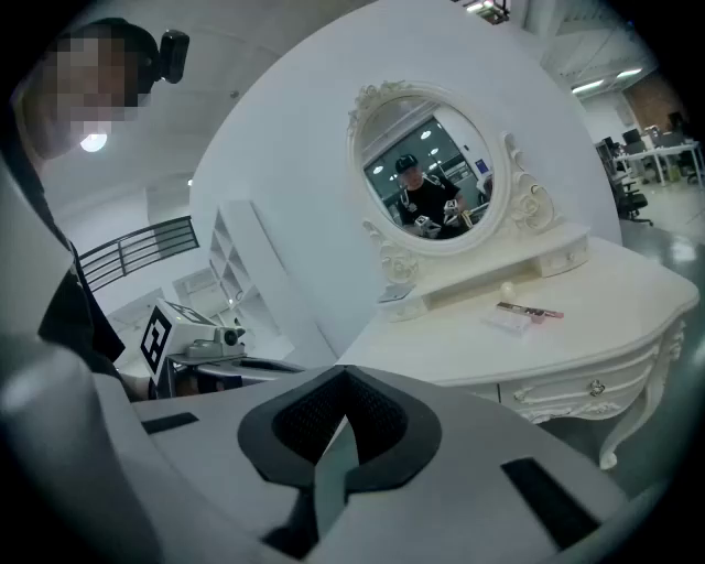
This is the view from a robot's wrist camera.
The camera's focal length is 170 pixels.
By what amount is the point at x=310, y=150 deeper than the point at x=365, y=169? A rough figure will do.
~0.10 metres

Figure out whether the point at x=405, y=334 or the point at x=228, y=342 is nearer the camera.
The point at x=228, y=342

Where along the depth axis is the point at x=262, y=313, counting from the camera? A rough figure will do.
~1.27 metres

